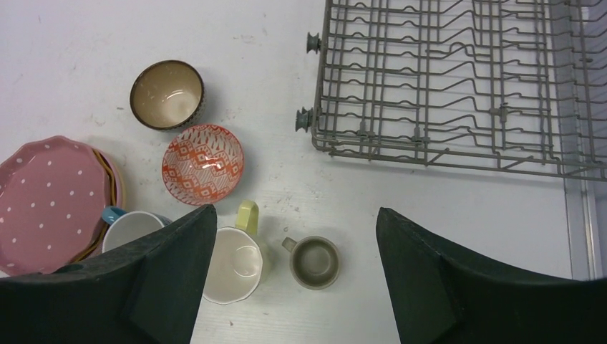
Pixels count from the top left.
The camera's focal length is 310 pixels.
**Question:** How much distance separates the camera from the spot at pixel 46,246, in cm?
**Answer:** I'd estimate 42.2 cm.

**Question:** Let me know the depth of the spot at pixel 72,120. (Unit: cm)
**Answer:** Close to 52.3 cm.

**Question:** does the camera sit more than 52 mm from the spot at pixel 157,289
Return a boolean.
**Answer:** True

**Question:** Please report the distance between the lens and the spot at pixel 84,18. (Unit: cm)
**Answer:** Depth: 56.9 cm.

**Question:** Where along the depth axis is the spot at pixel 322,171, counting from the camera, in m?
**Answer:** 0.479 m.

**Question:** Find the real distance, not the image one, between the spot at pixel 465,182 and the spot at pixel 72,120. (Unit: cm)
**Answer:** Just about 64.7 cm.

